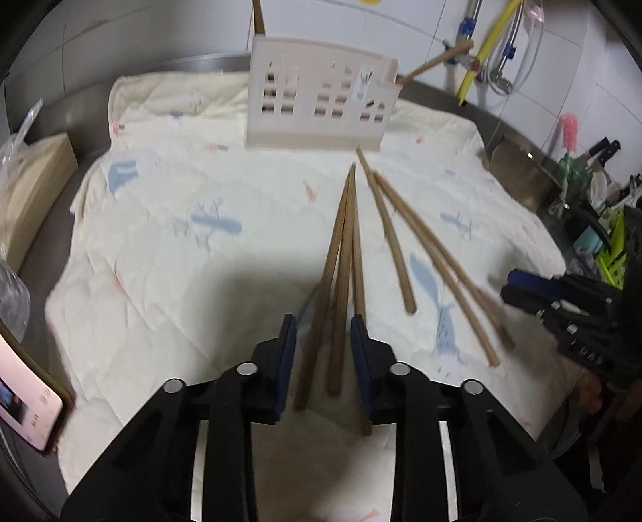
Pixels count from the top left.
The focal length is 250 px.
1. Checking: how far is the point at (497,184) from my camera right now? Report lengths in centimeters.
The point at (497,184) sits about 38.9 centimeters away.
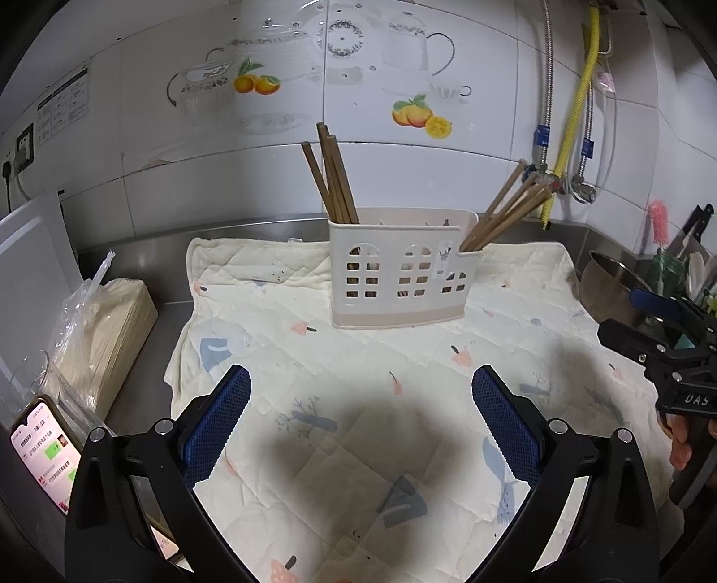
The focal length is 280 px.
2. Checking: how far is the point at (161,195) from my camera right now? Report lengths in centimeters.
The point at (161,195) sits about 32.7 centimeters away.
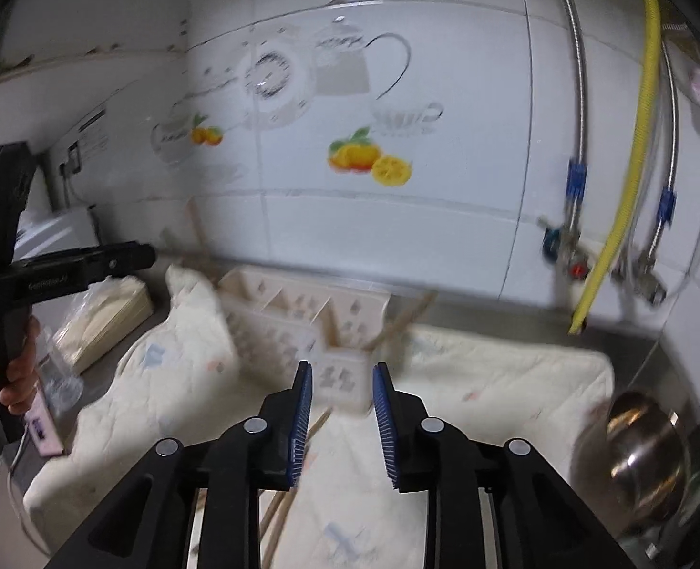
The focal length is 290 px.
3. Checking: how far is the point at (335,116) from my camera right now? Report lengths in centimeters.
The point at (335,116) sits about 30.3 centimeters away.
